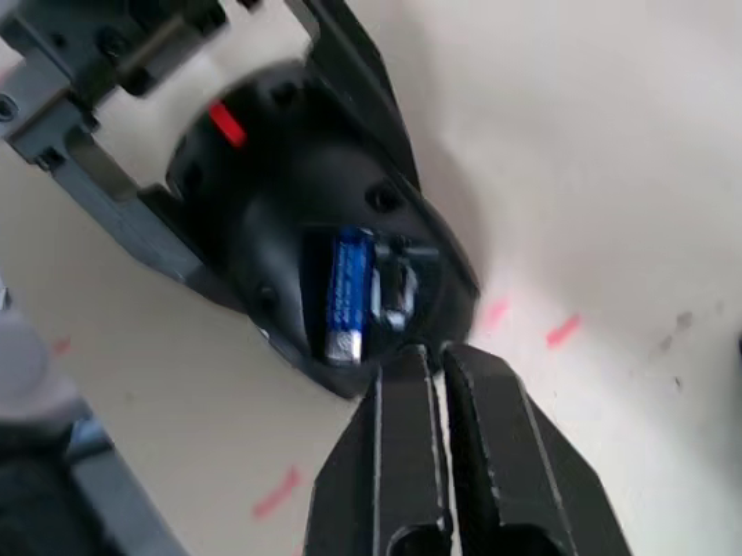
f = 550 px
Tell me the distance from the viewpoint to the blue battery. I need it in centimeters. 15.4 centimeters from the camera.
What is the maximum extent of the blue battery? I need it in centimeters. 3.9 centimeters.
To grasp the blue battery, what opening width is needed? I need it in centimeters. It measures about 1.2 centimeters.
